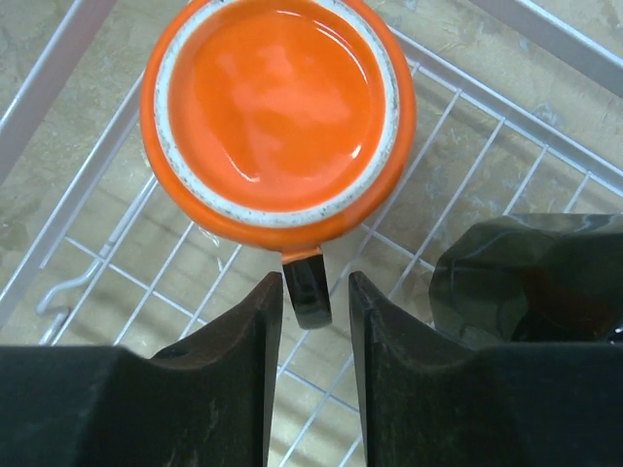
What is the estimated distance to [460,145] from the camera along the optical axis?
239 mm

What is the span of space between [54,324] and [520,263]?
0.260m

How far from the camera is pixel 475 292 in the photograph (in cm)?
14.5

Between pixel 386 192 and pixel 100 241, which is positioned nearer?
pixel 386 192

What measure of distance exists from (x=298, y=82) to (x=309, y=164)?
0.080 feet

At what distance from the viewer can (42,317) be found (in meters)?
0.238

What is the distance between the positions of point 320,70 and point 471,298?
0.327 feet

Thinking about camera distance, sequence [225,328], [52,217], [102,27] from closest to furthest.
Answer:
[225,328] < [52,217] < [102,27]

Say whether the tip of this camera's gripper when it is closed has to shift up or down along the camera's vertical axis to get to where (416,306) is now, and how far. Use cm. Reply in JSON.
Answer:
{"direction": "down", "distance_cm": 2.7}

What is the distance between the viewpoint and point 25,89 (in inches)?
4.98

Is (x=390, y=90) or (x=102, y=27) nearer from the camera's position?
(x=390, y=90)

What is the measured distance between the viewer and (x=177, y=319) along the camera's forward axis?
23.9 centimetres

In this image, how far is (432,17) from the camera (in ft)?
0.780

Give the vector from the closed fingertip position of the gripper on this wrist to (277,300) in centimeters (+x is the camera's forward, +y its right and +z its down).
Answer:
(-3.4, -1.1, 0.3)

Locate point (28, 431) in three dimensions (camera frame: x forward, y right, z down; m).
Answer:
(0.031, -0.023, 0.016)

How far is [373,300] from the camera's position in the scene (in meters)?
0.110

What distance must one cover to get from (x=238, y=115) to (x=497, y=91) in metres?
0.197

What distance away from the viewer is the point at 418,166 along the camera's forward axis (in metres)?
0.239

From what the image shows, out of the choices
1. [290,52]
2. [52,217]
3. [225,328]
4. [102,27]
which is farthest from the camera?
[102,27]

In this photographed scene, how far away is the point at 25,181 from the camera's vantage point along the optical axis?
0.773 ft

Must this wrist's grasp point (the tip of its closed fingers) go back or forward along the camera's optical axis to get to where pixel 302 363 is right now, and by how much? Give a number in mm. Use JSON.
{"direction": "forward", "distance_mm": 91}

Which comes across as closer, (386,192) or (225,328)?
(225,328)

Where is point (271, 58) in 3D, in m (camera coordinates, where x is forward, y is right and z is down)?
(0.110, -0.014, -0.052)

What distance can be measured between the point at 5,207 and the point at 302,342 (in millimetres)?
204

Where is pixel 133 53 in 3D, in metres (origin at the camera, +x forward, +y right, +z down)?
(0.235, -0.115, -0.116)

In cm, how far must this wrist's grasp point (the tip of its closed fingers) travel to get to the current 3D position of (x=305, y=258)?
3.5

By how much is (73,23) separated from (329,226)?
4.41 inches
